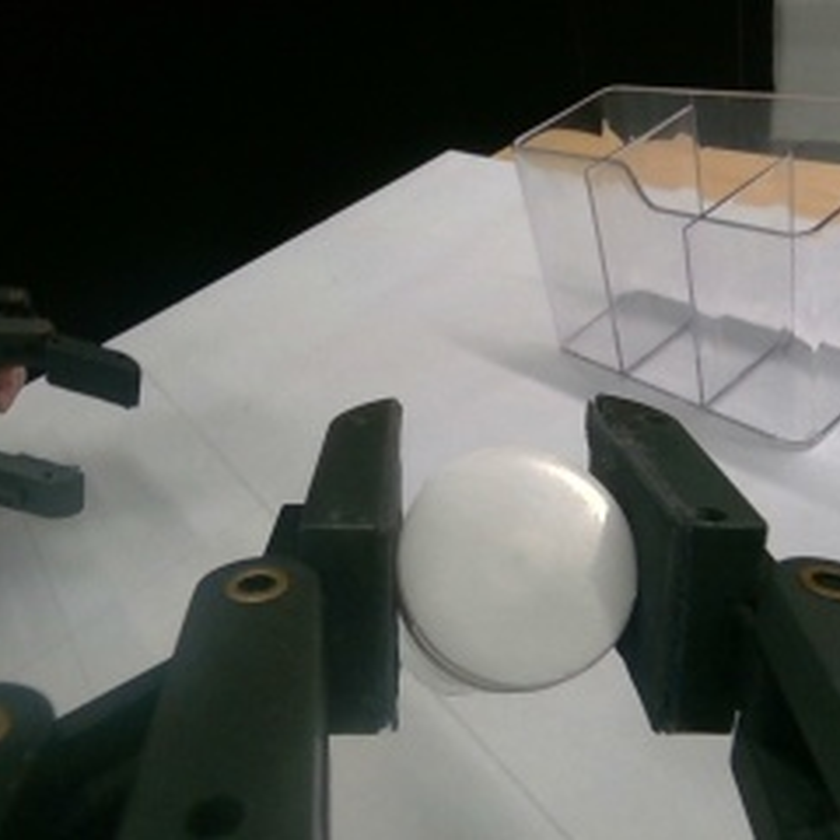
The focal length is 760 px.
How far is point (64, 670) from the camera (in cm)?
29.0
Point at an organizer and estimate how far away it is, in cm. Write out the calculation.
Pixel: (733, 323)
Opposite edges: (699, 402), (717, 91)
Span in pixels = √((717 - 699)² + (402 - 91)²) = 312 px
True span ≈ 11.4 cm
Distance from the camera = focal length × true span / span in pixels = 760 × 11.4 / 312 = 27.8 cm
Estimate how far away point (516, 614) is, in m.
0.080
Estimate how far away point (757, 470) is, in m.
0.266
